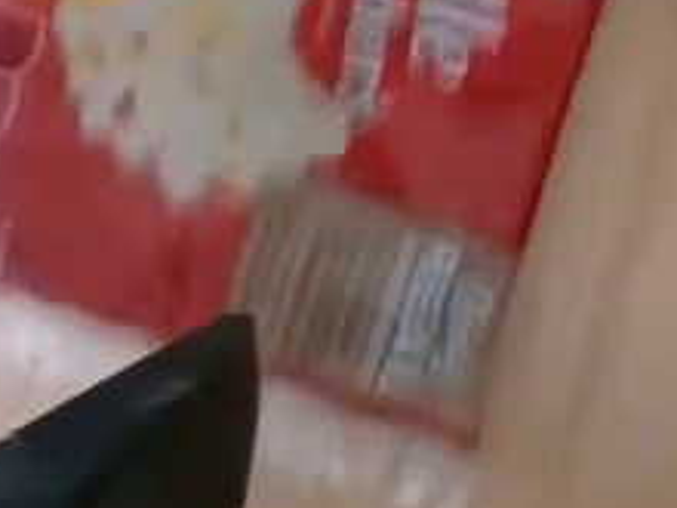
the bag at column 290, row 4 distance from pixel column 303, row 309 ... 5 cm
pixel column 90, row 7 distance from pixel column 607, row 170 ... 9 cm
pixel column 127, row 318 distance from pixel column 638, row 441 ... 8 cm
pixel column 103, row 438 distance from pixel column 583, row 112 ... 11 cm
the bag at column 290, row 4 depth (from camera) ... 16 cm
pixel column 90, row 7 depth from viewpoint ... 16 cm
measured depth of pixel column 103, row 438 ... 8 cm
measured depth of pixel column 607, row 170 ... 16 cm
